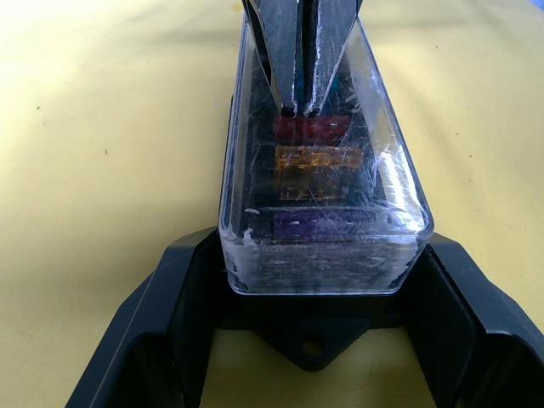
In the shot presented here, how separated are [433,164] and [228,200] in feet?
0.292

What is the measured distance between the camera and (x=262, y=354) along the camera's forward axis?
0.084m

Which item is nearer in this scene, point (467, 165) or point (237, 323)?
point (237, 323)

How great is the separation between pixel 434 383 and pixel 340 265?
0.108 feet

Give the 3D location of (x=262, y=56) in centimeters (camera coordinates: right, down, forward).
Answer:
(-0.2, -3.2, 7.5)

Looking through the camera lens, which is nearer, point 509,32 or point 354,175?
point 354,175

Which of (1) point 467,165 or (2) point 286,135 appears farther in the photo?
(1) point 467,165

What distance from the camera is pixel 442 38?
178 mm

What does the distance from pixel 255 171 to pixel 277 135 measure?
11mm

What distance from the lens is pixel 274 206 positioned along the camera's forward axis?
64 millimetres

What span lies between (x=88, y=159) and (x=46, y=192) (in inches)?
0.74

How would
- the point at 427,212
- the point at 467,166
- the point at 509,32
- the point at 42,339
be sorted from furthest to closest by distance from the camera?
the point at 509,32, the point at 467,166, the point at 42,339, the point at 427,212

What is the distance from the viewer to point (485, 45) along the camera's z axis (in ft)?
0.571

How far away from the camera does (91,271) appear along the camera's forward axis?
9.8cm

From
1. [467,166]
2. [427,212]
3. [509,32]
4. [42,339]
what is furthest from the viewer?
[509,32]

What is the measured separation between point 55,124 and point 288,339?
5.22 inches

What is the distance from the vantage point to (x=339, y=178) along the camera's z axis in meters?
0.069

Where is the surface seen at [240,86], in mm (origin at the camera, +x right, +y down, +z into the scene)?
(-8, -28, 82)

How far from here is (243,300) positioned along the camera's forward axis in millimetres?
72

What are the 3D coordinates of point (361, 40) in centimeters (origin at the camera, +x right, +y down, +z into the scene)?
(2.3, -4.2, 8.7)

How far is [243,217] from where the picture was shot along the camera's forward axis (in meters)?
0.063

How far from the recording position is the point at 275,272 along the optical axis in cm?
6.6

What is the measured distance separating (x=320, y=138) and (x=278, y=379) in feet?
0.196
